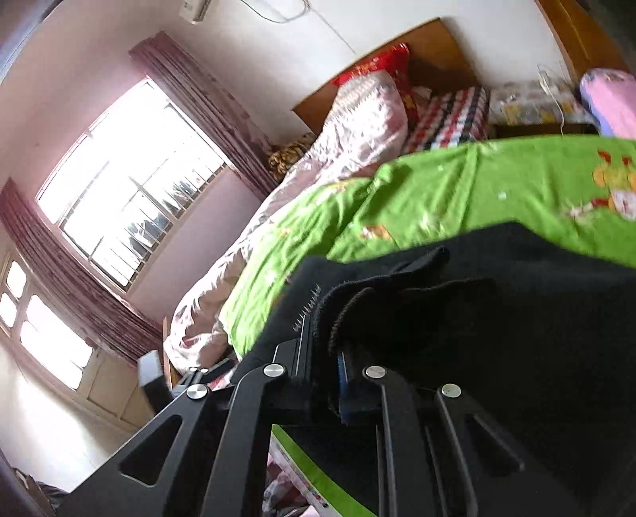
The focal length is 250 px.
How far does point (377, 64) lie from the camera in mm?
1020

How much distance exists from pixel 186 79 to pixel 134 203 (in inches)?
50.95

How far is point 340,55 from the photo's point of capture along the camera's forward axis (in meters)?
1.227

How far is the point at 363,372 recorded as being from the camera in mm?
78

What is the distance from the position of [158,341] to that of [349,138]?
6.993ft

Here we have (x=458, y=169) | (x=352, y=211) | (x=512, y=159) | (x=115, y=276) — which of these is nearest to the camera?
(x=512, y=159)

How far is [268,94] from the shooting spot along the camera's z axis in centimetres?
182.1

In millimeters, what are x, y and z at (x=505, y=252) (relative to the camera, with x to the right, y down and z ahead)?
(173, -10, 180)

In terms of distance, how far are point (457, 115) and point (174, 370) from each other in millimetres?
1662

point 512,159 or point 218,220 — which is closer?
point 512,159

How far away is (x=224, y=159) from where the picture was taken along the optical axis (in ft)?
6.662

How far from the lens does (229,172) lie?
83.06 inches

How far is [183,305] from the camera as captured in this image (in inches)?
39.83

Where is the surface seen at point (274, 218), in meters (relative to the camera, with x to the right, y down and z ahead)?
(-0.175, -0.180, 0.954)

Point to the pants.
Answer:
(477, 318)

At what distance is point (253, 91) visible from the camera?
1.843 metres

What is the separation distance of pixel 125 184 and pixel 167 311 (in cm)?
124.3

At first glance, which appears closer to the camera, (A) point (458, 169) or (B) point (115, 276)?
(A) point (458, 169)
